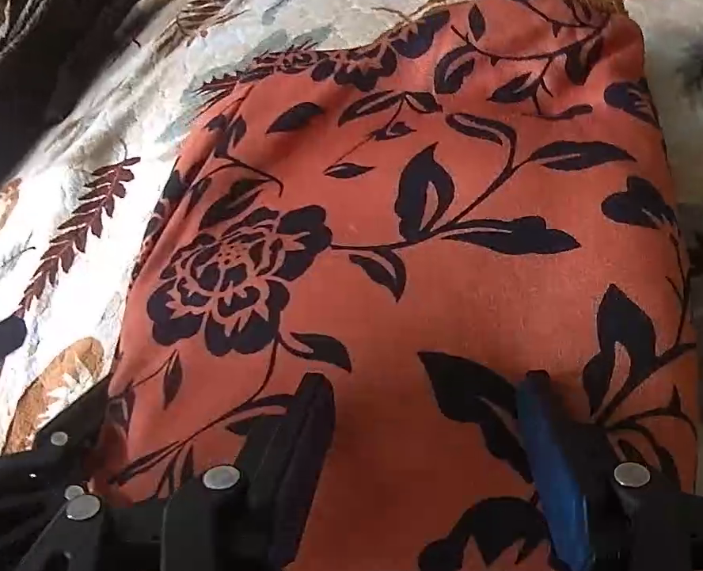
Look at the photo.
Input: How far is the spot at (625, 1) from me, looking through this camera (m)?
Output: It's about 0.240 m away.
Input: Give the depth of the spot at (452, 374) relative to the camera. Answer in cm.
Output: That's 12.0 cm.
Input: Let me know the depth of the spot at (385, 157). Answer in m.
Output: Approximately 0.179 m.
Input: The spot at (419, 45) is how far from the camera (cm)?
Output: 19.7 cm.
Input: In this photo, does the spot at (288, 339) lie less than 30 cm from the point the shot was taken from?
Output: Yes.
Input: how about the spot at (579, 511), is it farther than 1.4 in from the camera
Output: Yes.
